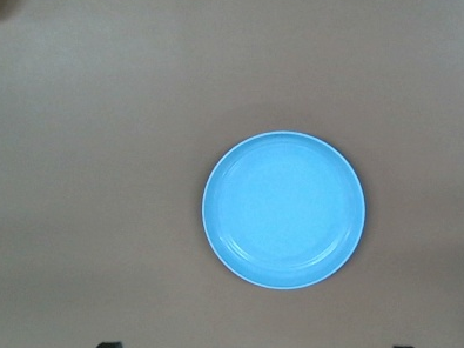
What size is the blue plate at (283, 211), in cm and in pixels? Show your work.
Actual size ≈ 20.2 cm
Opposite edges: (211, 246), (356, 174)
Size in the image = √((356 - 211)² + (246 - 174)²) = 162 px
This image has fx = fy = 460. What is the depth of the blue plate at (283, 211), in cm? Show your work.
Depth = focal length · actual size / size in the image = 460 · 20.2 / 162 = 57.4 cm
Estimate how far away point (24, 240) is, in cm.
59.5
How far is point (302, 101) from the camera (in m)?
0.553
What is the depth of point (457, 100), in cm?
55.0
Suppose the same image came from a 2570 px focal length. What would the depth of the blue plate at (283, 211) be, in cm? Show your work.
Depth = focal length · actual size / size in the image = 2570 · 20.2 / 162 = 320.5 cm
